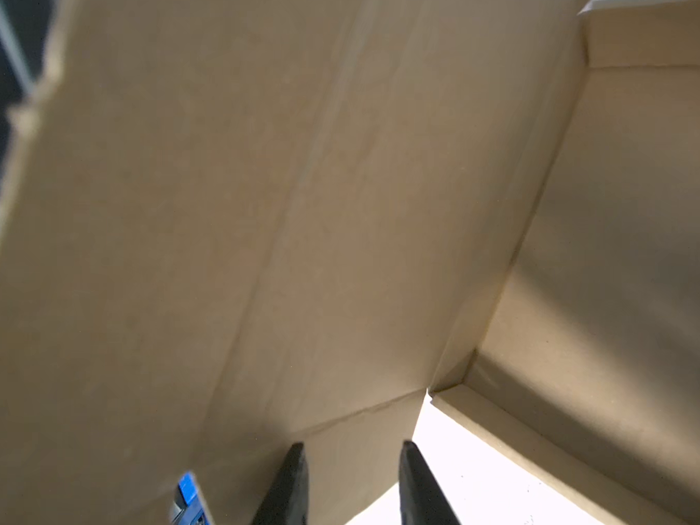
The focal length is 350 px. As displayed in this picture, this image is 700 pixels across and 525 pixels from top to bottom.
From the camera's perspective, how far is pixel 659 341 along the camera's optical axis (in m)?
0.17

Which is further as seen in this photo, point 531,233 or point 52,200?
point 531,233

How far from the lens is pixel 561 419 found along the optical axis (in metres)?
0.18

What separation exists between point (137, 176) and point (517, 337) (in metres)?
0.20

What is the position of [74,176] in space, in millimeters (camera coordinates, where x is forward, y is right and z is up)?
(40, -32, 9)

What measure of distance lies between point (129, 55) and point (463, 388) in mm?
213

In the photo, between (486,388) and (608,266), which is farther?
(486,388)

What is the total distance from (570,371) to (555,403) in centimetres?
1.8

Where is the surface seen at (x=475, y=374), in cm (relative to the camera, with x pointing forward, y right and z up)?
(21.1, 7.5, -6.3)

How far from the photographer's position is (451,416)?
0.19 m

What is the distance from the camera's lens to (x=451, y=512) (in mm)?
70

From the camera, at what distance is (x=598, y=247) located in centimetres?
18.5

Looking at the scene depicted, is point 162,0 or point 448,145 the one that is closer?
point 162,0

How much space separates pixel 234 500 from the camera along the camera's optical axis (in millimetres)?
81

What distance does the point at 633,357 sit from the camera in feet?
0.56

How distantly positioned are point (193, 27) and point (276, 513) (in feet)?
0.26

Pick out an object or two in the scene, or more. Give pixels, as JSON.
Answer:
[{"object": "box", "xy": [272, 177]}]

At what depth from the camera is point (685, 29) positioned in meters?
0.15
